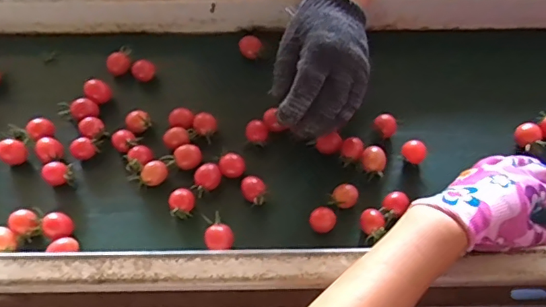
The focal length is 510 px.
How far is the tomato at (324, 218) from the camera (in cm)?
51.1
